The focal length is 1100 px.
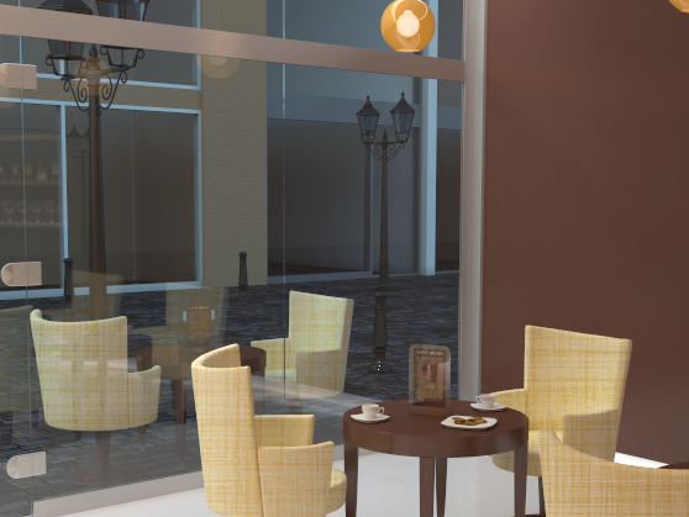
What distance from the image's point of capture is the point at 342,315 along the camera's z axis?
23.1 ft

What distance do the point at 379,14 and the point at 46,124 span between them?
2413 mm

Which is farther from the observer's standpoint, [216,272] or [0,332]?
[216,272]

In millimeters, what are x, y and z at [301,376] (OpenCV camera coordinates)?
(-266, 743, 6842)

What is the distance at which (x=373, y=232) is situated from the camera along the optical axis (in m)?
7.16

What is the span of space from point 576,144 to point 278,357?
2.34 m

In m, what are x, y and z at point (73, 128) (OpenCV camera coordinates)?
(-1.42, -0.68, 5.80)

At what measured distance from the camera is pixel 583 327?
704 cm

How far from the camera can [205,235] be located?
6.35 meters

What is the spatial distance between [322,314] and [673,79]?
2.55 m

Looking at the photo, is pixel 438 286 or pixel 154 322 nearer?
pixel 154 322

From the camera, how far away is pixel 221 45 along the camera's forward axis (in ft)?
20.8

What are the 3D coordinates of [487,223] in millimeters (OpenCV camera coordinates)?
(1001, -241, 7669)

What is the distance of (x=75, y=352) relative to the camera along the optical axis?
586cm

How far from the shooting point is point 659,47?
6.53m

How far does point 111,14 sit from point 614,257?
3327mm

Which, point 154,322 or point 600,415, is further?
point 154,322

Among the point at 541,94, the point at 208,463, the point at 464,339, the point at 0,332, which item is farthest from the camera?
the point at 464,339

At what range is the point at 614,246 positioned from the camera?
6.83m

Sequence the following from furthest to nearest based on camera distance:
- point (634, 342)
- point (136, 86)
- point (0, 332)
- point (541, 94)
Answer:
point (541, 94)
point (634, 342)
point (136, 86)
point (0, 332)

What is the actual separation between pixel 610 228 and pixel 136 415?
3112 millimetres

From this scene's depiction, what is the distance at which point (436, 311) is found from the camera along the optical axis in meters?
7.57

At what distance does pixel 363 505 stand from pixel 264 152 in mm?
2159
